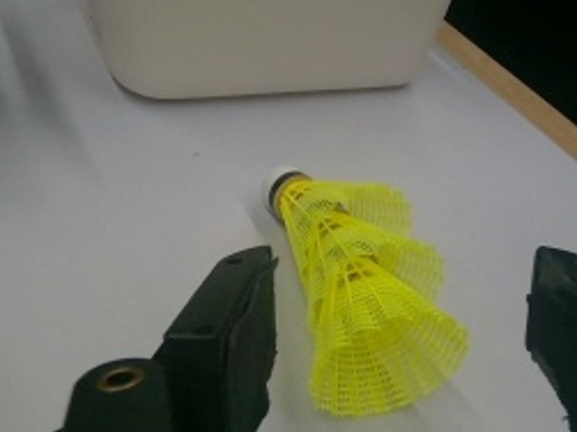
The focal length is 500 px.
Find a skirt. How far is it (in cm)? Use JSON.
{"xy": [373, 309], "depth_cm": 19.2}
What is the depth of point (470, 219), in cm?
31.9
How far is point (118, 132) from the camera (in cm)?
28.5
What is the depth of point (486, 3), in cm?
138.1
